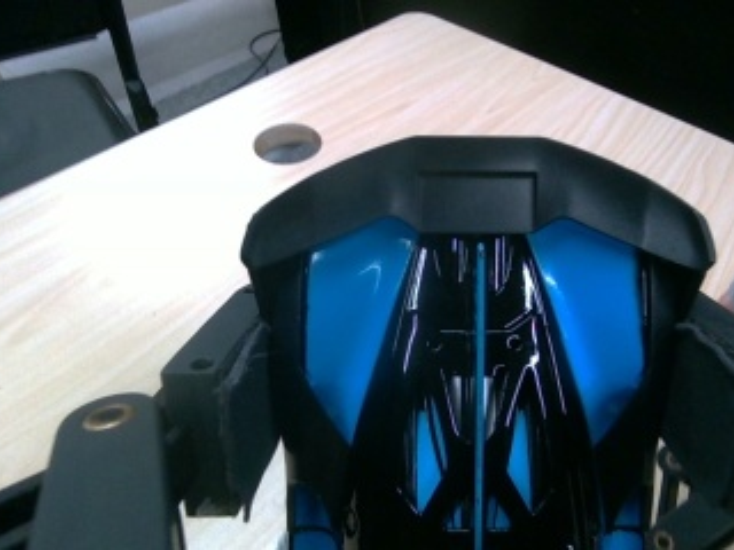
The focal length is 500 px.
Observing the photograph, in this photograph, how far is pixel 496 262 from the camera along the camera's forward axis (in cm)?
7.1

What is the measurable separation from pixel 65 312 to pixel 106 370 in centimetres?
4.8

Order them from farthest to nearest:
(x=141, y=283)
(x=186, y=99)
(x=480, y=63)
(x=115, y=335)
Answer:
(x=186, y=99), (x=480, y=63), (x=141, y=283), (x=115, y=335)

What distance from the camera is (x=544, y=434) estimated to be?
0.072m

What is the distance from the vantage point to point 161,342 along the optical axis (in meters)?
0.270

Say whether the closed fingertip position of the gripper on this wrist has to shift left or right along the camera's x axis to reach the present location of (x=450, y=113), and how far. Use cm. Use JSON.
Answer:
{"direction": "right", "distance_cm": 4.8}

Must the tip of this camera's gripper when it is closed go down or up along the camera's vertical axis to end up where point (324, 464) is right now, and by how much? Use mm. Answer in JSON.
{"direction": "down", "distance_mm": 22}

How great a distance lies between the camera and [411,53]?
0.459 m

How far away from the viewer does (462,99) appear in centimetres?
41.2

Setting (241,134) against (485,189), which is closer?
(485,189)

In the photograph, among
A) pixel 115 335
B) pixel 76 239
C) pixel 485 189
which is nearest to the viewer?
pixel 485 189

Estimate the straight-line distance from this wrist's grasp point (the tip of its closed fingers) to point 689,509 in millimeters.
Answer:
93

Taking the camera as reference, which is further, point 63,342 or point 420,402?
point 63,342

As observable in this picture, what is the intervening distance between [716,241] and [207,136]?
367 millimetres

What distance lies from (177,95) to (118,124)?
956mm

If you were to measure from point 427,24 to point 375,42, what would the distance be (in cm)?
6.7

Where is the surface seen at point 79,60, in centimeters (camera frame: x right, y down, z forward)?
(-68.5, -51.4, 125.5)

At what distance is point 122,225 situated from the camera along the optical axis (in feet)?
1.064

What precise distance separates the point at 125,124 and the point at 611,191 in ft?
2.848

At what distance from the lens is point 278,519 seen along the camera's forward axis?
0.215m

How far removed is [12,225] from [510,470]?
352mm

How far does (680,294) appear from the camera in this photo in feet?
0.236

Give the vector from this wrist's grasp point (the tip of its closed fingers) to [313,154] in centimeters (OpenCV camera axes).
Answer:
(-5.9, -9.5, 25.7)

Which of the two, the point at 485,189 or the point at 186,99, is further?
the point at 186,99

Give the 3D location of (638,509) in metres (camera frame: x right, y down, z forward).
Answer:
(0.042, 0.036, 0.073)

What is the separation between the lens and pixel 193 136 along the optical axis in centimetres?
38.3

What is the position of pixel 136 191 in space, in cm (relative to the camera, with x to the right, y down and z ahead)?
(-15.2, -5.6, 34.5)
